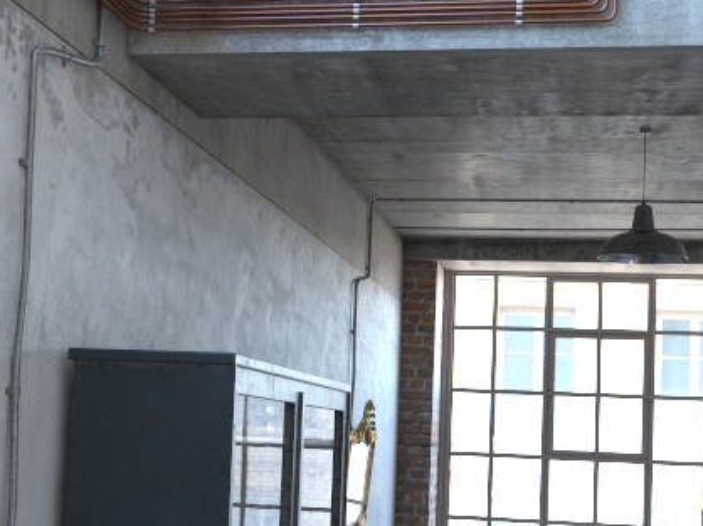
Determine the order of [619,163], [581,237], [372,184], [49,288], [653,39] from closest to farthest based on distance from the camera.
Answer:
1. [49,288]
2. [653,39]
3. [619,163]
4. [372,184]
5. [581,237]

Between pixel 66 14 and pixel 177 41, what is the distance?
67cm

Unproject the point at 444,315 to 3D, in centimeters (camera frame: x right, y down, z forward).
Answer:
(88, 50, 1429)

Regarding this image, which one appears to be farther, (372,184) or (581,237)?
(581,237)

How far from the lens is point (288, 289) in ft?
28.1

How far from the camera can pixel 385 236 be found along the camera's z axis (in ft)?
41.1

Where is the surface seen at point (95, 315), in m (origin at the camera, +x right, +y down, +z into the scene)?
(-0.91, 0.18, 5.22)

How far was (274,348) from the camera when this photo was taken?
8.23 m

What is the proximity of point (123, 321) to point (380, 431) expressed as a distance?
7.09 metres

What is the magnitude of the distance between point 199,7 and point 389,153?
14.2 ft

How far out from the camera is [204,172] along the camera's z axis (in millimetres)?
6670

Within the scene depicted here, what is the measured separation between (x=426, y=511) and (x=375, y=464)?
56.8 inches

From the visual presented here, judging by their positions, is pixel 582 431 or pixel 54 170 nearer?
pixel 54 170

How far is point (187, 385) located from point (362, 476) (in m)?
6.32

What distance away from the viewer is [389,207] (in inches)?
470

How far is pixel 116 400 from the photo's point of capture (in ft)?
15.8

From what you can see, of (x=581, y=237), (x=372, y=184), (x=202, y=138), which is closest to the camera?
(x=202, y=138)

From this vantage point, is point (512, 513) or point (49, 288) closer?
point (49, 288)

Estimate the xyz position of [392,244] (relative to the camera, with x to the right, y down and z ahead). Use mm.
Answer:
(350, -157, 12939)

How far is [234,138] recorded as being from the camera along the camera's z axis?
7223 mm

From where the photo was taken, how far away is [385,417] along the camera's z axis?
12.7 meters

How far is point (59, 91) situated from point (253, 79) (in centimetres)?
118

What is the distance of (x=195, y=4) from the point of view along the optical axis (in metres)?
5.50
